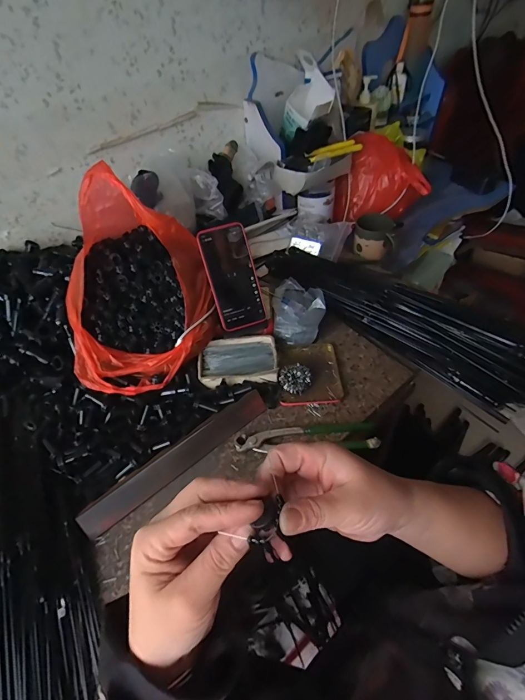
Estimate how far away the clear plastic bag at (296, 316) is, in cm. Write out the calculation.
Opposite edges: (294, 279), (294, 346)
Actual size across the view ≈ 12.1 cm
Size in pixels = 346 - 279 = 67 px
Focal length ≈ 350 px
Distance = focal length × actual size / size in pixels = 350 × 12.1 / 67 = 63.2 cm
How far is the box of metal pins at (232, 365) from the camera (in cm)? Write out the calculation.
Opposite edges: (197, 365), (277, 358)
Actual size across the view ≈ 13.4 cm
Size in pixels = √((277 - 197)² + (365 - 358)²) = 80 px
Distance = focal length × actual size / size in pixels = 350 × 13.4 / 80 = 58.6 cm
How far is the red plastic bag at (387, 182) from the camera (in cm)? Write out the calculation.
Opposite edges: (335, 185), (430, 185)
Actual size across the view ≈ 24.2 cm
Size in pixels = 430 - 335 = 95 px
Distance = focal length × actual size / size in pixels = 350 × 24.2 / 95 = 89.2 cm
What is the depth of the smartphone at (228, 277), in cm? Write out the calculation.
Opposite edges: (218, 225), (248, 329)
Actual size across the view ≈ 17.7 cm
Size in pixels = √((248 - 218)² + (329 - 225)²) = 108 px
Distance = focal length × actual size / size in pixels = 350 × 17.7 / 108 = 57.4 cm
